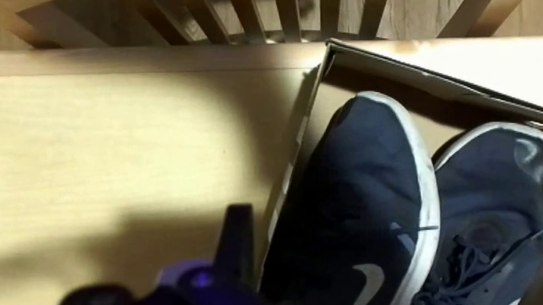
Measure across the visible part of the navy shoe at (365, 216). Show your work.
Real size ≈ 13.2 cm
Edges: (297, 182), (435, 252)
Apparent size = sqrt((435 - 297)^2 + (252 - 182)^2) = 155 px
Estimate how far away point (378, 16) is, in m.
0.59
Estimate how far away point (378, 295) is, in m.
0.42
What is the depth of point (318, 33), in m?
0.68
